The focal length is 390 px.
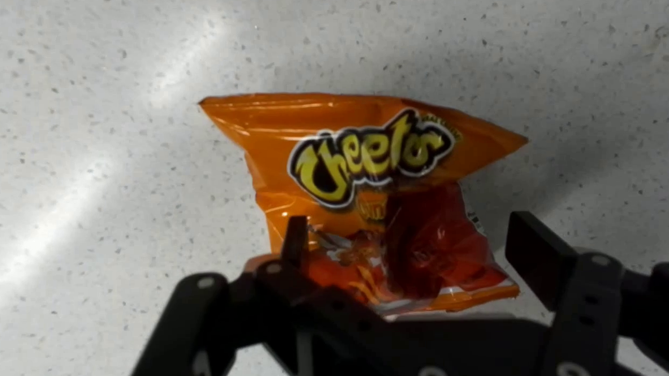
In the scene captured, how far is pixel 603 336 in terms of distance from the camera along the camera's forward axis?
7.8cm

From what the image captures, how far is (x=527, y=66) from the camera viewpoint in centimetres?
18.2

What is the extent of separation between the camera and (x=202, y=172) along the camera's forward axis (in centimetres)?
19.1

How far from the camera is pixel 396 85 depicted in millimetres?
183

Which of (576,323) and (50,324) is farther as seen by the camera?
(50,324)

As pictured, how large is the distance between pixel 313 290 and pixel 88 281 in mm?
161

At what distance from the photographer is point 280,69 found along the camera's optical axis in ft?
0.59

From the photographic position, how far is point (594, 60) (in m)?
0.18

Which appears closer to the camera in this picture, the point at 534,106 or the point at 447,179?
the point at 447,179

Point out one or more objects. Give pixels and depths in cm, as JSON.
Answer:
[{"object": "packet", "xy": [358, 211], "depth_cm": 15.4}]

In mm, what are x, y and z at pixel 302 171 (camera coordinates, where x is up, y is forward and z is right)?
(7, 152, -12)

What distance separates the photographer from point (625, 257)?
0.683 feet

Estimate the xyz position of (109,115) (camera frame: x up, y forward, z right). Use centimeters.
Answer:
(3.4, 18.3, -10.5)

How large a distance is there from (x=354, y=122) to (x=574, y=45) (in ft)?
0.39

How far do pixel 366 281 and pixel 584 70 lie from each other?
141mm

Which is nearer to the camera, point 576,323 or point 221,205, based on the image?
point 576,323

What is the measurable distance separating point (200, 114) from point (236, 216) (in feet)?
0.17

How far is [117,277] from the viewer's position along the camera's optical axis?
20.4cm
